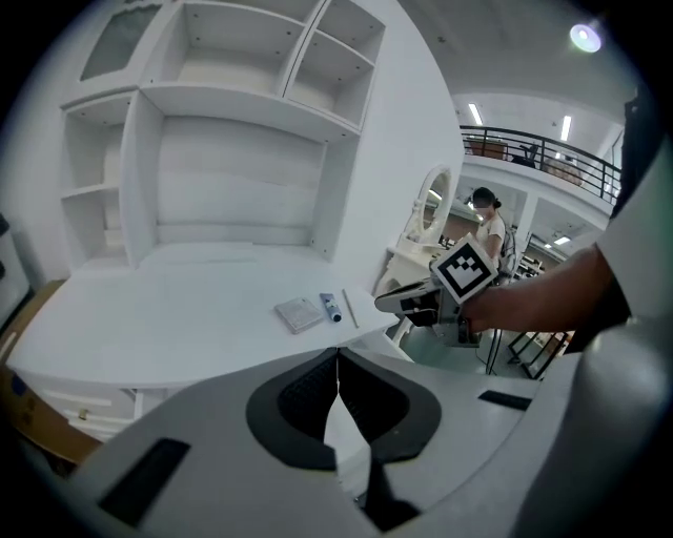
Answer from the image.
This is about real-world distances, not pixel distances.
The distance from pixel [340, 198] to pixel [230, 226] is 473 millimetres.
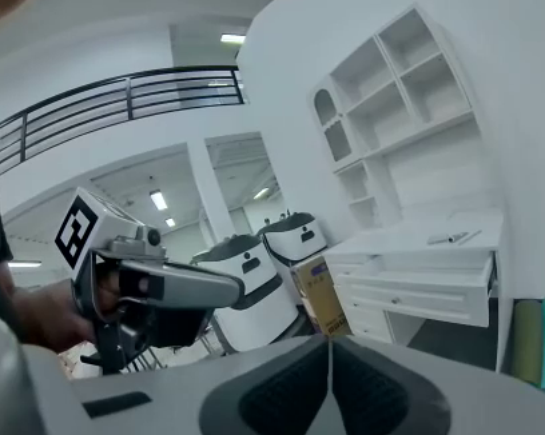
The distance from pixel [404, 262] to pixel [229, 108] is 2895 millimetres.
